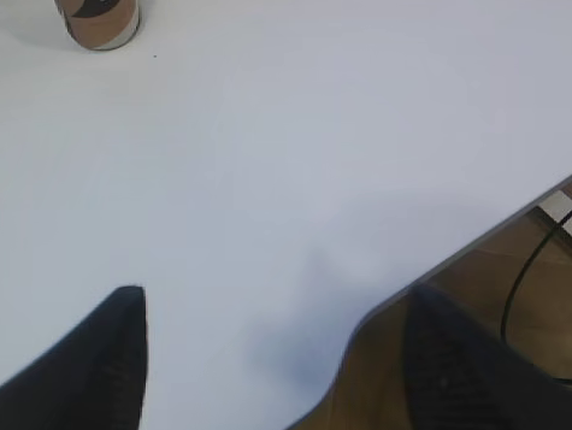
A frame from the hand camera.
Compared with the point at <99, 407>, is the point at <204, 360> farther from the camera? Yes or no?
yes
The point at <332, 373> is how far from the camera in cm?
That's 32.6 centimetres.
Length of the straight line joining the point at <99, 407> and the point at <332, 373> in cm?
Straight line: 24.6 centimetres.
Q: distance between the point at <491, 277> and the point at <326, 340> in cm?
About 91.9 centimetres apart.
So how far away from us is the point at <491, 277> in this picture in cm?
About 117.3 centimetres.
